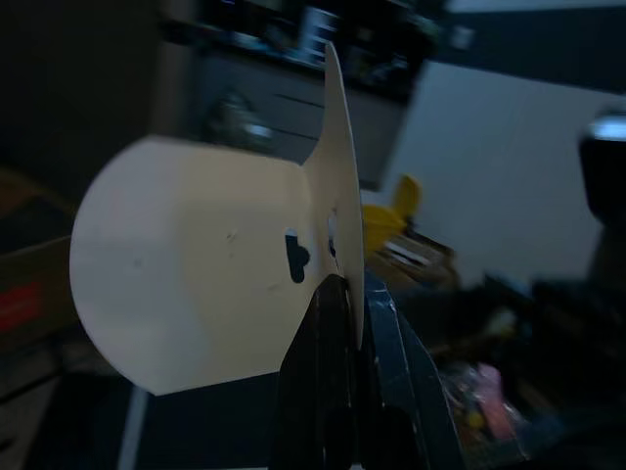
Q1. The surface at [178, 350]: less than 10in from camera? (yes/no)
A1. yes

Q2. The surface at [85, 253]: less than 10in from camera? (yes/no)
A2. yes

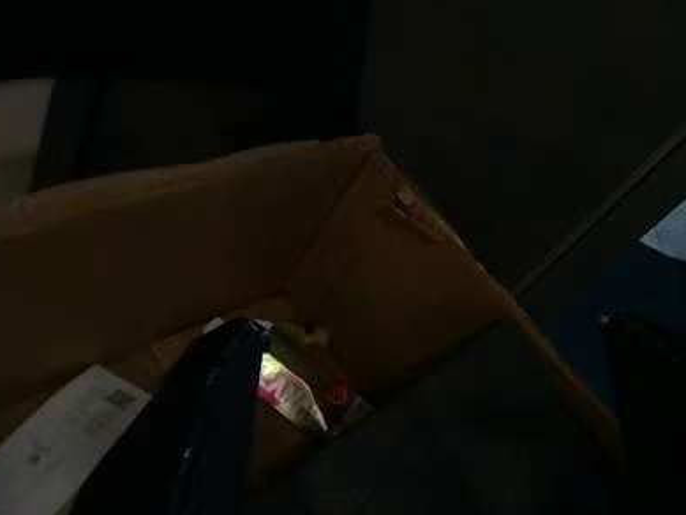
Q3. The surface at [485, 288]: less than 13in from camera? (yes/no)
A3. no

Q4. The surface at [141, 327]: less than 24in from camera? (yes/no)
A4. yes

